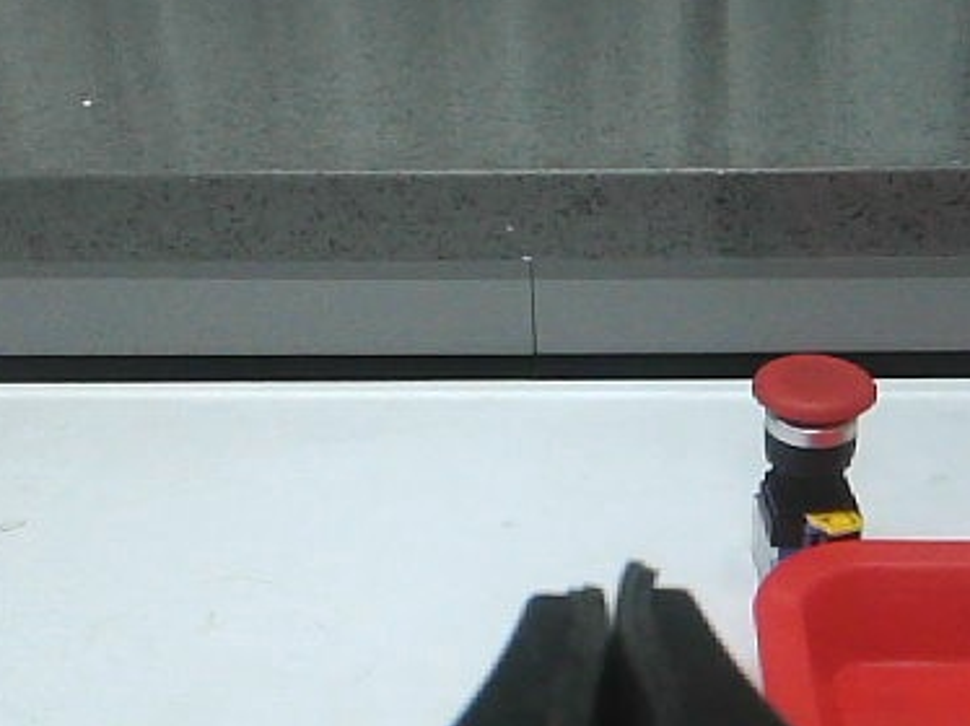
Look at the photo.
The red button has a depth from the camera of 0.393 meters.
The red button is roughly 0.037 meters across.
